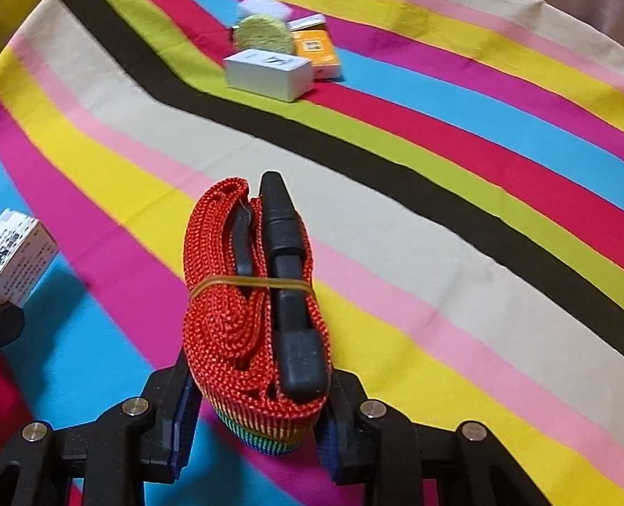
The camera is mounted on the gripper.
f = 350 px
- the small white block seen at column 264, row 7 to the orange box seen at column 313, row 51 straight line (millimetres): 105
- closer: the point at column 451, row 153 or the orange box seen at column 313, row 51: point at column 451, row 153
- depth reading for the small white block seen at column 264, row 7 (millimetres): 356
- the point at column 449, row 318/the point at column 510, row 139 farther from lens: point at column 510, row 139
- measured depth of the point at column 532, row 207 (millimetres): 234
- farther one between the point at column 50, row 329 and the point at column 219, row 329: point at column 50, row 329
